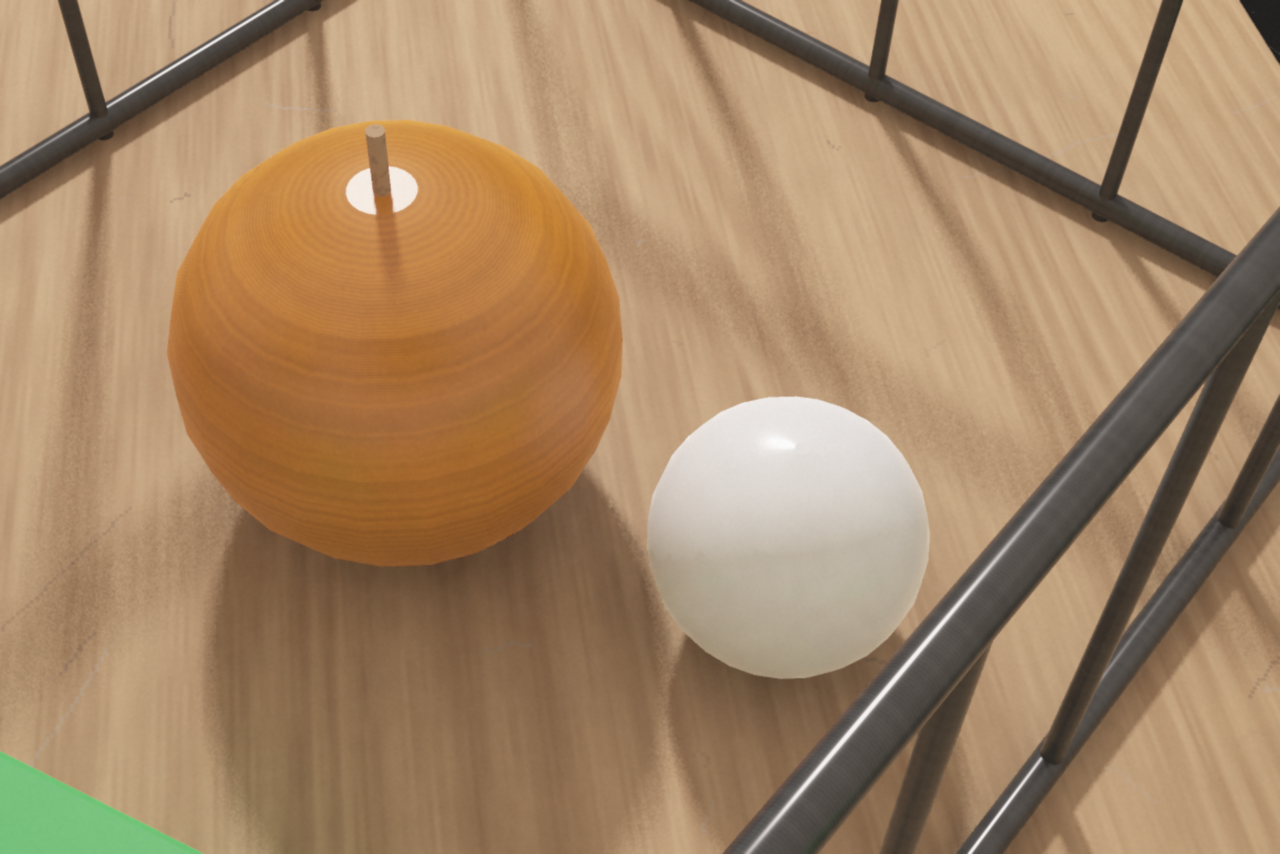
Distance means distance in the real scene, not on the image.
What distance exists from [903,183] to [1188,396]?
179mm

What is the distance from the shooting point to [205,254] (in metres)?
0.225

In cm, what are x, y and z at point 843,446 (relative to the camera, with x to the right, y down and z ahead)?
(2.7, 0.3, 22.3)

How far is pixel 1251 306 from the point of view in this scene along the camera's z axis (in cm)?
14.6

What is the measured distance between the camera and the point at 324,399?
213 mm

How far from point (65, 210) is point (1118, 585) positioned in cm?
20.0

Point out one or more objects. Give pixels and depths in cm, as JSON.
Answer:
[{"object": "ball", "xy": [788, 537], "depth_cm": 21.7}]

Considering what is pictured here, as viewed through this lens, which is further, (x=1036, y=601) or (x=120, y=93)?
(x=120, y=93)

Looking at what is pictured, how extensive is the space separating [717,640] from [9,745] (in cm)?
10.1

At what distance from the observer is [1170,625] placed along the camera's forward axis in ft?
0.813

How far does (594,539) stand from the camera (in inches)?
10.22

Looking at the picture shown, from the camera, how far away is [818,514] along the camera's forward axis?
0.217 metres

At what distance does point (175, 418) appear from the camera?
0.272 m

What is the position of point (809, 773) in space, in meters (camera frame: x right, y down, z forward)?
(0.012, 0.024, 0.115)

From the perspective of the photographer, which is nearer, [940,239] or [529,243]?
[529,243]

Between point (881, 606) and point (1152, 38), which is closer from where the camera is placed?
point (881, 606)

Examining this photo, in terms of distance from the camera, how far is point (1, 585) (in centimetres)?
25.1
